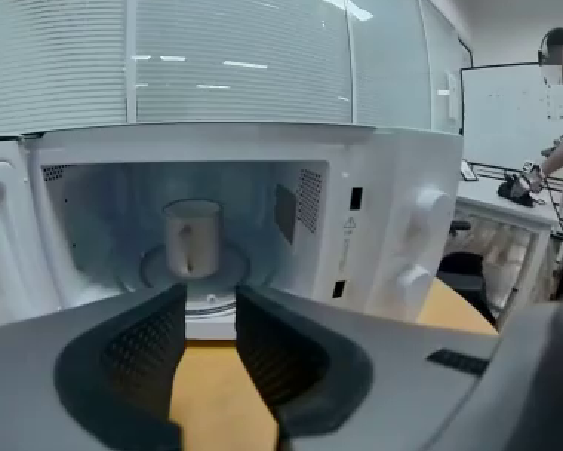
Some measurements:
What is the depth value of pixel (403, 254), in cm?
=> Pixel (403, 254) sits about 22.2 cm away.
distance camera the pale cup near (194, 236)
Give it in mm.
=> About 259 mm.
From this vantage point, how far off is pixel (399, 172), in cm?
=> The camera is 19.1 cm from pixel (399, 172).
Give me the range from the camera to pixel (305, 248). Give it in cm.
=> 26.8 cm.
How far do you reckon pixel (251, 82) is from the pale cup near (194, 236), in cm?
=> I'd say 76.5 cm.
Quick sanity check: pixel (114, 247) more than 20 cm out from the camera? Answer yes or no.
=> Yes
